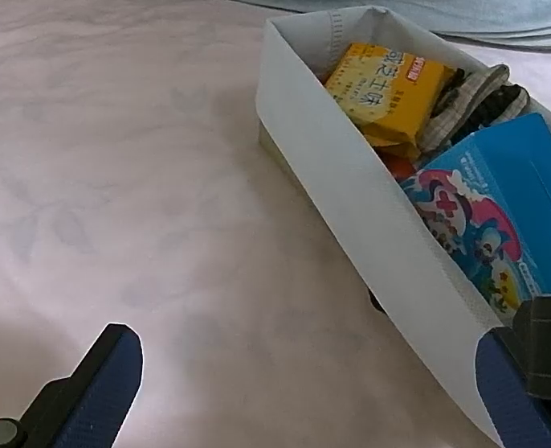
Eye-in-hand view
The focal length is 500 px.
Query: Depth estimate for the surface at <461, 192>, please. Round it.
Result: 22 cm
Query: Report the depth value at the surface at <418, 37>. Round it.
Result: 33 cm
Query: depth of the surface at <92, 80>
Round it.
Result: 40 cm
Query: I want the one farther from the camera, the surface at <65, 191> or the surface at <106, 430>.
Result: The surface at <65, 191>
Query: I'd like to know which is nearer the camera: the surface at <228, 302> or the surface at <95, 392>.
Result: The surface at <95, 392>
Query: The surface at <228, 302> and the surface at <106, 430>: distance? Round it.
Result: 18 cm
